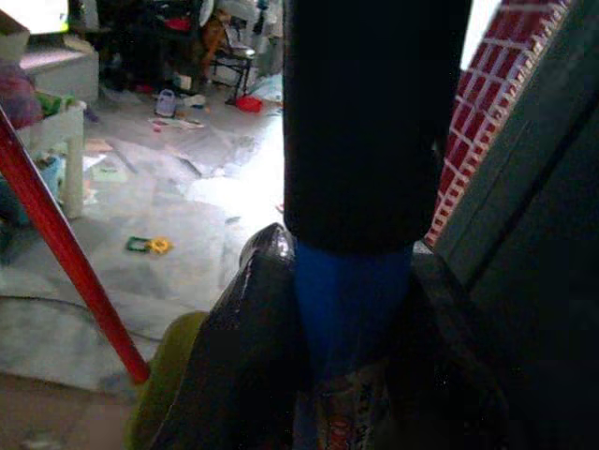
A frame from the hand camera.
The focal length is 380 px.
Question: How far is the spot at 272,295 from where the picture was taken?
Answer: 0.064 m

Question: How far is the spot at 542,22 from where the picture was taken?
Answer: 0.538 m

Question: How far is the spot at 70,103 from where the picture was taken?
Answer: 1.166 m

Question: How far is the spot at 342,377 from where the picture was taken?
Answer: 0.069 m

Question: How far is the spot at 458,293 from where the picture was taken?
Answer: 0.066 m

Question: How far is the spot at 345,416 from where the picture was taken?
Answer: 0.075 m

